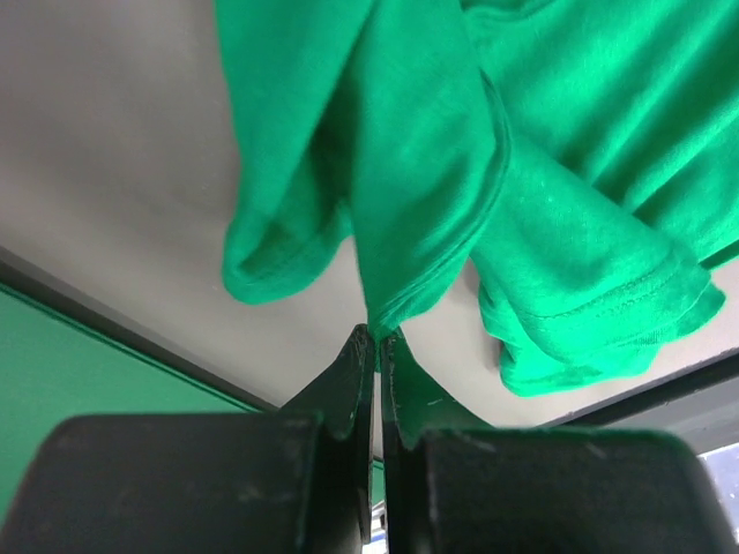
### Estimate the distance between the camera and the spot at pixel <456, 317>. Report lengths in centimetres. Roughly is fine.
22cm.

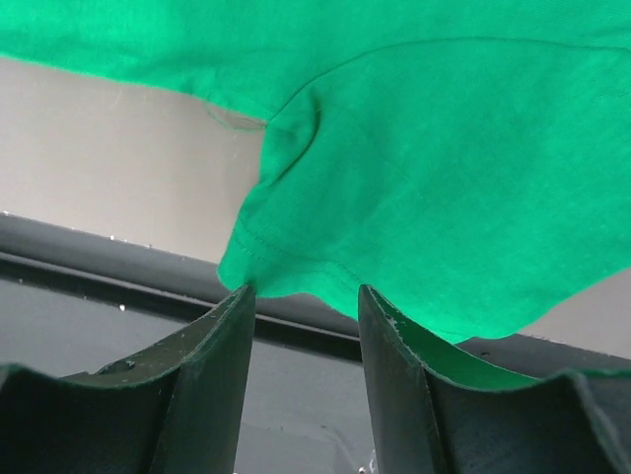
### Estimate the distance between the camera and the spot at pixel <221, 433>. Report lengths in centimetres. Roughly is fine.
9cm.

